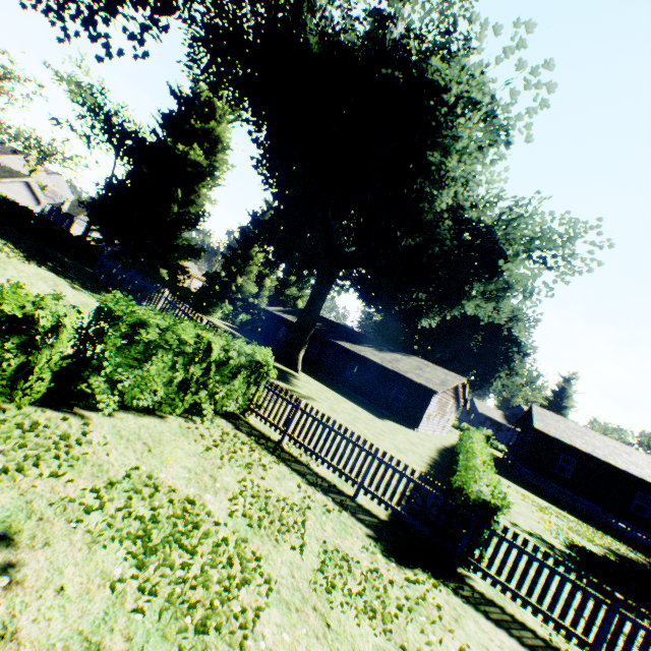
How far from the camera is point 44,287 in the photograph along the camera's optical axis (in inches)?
353

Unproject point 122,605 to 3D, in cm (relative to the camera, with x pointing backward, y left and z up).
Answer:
(-319, 199, -274)

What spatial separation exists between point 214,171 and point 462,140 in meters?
28.7

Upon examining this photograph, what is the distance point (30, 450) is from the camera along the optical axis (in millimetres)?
4547

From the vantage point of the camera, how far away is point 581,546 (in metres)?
14.6

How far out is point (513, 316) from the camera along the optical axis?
41.4 metres

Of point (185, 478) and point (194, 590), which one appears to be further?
point (185, 478)

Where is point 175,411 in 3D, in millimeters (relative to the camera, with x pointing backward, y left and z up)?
(-8070, 3720, -2131)

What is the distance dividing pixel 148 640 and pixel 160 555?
93 cm

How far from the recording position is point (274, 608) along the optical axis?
3971 mm

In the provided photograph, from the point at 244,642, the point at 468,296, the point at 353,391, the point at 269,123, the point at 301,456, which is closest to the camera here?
the point at 244,642

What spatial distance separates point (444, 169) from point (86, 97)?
118 ft

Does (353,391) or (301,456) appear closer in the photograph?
(301,456)

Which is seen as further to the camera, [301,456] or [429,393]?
[429,393]

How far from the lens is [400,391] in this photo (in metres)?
37.5

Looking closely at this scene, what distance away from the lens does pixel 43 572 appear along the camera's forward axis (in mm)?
3139

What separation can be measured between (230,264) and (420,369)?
25518mm

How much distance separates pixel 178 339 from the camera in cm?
712

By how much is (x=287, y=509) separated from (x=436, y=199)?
15.6 m

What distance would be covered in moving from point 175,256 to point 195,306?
6.12 metres

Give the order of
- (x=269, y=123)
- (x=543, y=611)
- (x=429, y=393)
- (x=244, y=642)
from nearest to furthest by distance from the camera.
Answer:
(x=244, y=642) → (x=543, y=611) → (x=269, y=123) → (x=429, y=393)

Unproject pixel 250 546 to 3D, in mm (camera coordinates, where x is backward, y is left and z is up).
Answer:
(-4797, 1102, -3260)

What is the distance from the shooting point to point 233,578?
13.2ft
